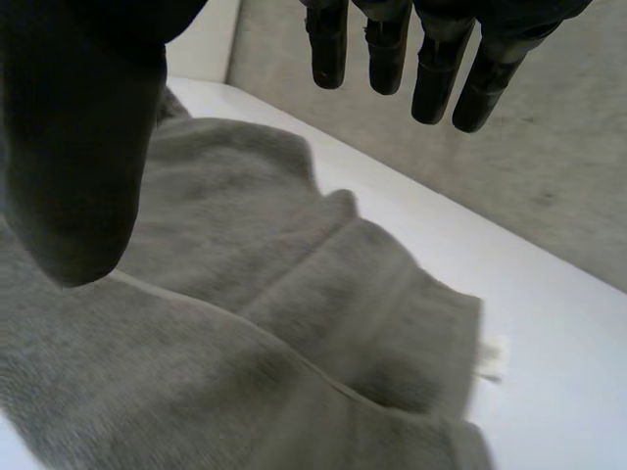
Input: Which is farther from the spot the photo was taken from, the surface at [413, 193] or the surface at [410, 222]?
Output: The surface at [413, 193]
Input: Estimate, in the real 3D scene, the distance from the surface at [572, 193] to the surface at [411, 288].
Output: Around 36.9 cm
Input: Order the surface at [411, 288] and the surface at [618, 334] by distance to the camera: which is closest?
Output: The surface at [411, 288]
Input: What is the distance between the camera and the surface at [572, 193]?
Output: Around 56.8 cm
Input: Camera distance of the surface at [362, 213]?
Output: Around 49.9 cm
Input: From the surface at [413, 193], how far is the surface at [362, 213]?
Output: Around 18.8 cm
